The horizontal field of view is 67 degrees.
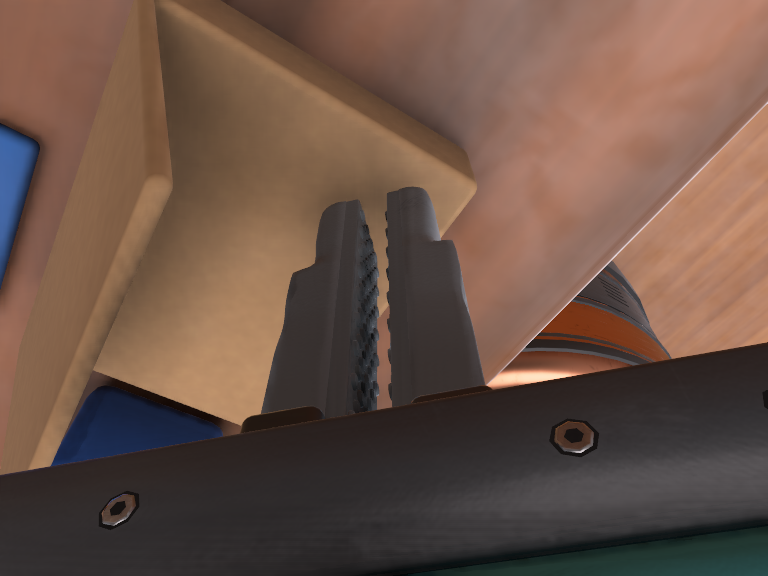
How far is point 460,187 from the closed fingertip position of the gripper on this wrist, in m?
0.03

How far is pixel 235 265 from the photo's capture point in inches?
7.04

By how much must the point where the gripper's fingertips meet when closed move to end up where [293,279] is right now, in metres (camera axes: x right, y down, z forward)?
(-0.018, 0.014, -0.031)

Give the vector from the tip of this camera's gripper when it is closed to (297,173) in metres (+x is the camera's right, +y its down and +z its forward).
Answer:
(-0.024, -0.016, 0.009)

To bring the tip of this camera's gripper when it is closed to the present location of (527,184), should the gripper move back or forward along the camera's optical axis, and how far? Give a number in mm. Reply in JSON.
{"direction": "forward", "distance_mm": 43}

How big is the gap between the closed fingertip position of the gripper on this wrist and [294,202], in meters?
0.03

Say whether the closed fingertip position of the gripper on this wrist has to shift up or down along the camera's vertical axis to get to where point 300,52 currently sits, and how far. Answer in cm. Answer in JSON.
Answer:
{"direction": "up", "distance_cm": 5.1}

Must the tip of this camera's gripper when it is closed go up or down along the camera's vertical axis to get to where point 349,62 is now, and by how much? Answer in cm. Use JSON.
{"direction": "up", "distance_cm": 5.1}

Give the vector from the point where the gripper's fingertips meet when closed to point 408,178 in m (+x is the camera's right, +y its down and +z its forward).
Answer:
(0.007, -0.015, 0.011)

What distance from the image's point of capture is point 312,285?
117 millimetres

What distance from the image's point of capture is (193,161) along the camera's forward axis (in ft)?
0.52

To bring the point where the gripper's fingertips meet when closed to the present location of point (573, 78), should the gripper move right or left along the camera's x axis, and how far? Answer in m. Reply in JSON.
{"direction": "right", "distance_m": 0.058}

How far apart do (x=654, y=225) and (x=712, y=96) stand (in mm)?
972

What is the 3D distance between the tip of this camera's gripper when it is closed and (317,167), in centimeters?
2.7

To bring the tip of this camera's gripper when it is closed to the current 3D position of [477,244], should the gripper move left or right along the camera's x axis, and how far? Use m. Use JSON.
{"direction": "right", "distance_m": 0.034}

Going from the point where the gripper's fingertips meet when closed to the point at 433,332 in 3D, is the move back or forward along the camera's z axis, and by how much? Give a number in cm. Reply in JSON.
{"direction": "back", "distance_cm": 5.6}

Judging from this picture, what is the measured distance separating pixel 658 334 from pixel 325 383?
1.27 m

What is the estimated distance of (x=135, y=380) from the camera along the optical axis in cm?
20.7

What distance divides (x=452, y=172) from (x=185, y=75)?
7.5 cm

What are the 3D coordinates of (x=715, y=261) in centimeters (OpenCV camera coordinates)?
(63.9, -5.1, 111.0)
